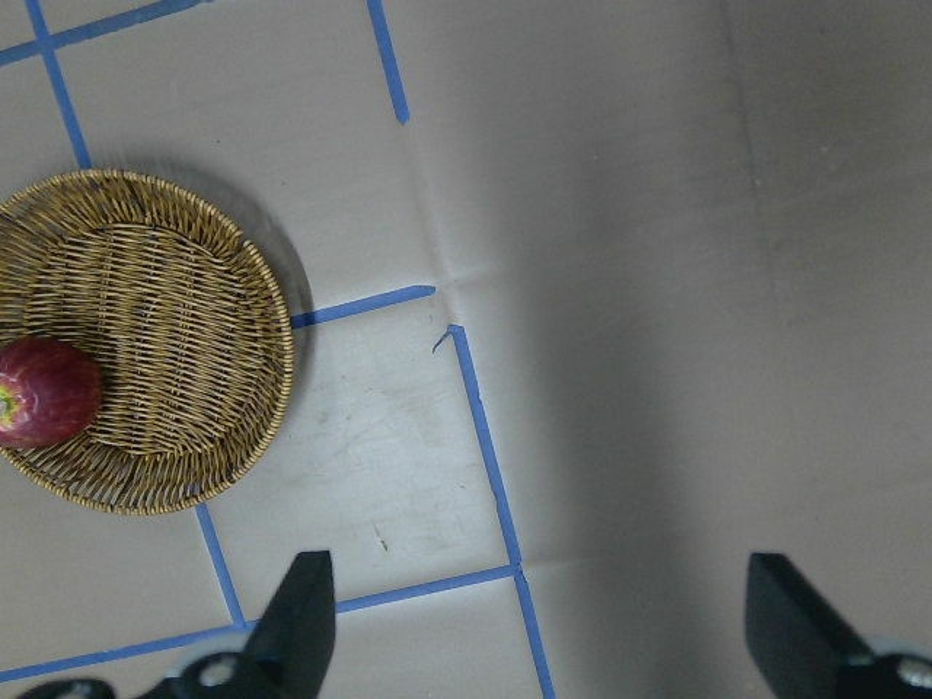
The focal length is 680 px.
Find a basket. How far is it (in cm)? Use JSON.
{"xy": [121, 265], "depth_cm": 48.6}
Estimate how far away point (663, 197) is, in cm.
49.2
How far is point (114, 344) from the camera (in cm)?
49.6
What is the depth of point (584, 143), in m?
0.483
